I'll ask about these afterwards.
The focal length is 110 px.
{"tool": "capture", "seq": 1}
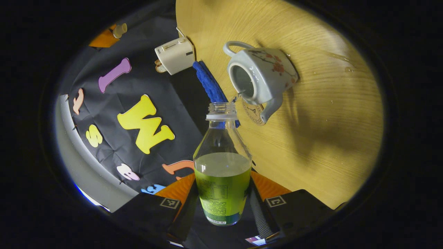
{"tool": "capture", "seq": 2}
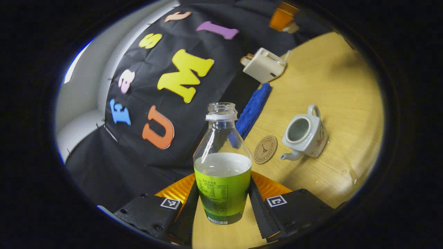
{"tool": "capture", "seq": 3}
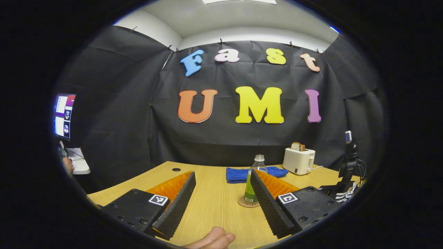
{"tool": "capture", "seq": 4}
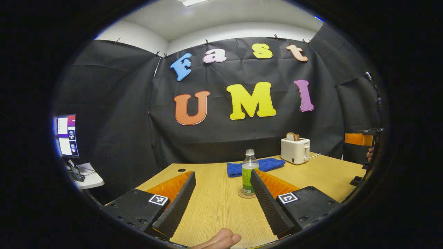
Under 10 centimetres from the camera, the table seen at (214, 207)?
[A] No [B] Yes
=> A
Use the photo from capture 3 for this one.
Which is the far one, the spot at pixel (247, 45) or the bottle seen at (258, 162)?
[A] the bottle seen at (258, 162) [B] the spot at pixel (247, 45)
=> B
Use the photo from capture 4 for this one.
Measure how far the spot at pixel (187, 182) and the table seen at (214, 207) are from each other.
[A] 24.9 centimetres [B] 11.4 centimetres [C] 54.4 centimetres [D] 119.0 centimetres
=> A
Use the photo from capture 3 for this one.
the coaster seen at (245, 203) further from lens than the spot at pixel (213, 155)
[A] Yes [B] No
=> B
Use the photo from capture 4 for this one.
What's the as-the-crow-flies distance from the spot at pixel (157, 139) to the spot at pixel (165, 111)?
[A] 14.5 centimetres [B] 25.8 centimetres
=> B
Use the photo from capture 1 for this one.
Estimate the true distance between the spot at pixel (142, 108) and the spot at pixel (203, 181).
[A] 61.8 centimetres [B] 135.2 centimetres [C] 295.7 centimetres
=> A
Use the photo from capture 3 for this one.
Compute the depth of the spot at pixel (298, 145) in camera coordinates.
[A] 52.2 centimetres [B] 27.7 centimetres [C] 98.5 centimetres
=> A
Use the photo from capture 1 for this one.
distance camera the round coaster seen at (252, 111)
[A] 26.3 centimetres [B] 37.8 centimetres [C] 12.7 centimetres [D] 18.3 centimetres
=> A
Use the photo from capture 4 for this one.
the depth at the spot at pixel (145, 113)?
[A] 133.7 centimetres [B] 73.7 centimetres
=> B
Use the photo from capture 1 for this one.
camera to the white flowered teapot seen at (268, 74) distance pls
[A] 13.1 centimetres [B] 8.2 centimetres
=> B
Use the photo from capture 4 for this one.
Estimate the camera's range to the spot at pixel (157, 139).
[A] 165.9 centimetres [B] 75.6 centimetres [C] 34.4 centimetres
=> B
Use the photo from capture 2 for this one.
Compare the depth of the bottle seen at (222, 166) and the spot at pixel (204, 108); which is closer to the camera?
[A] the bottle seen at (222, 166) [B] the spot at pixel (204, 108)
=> A
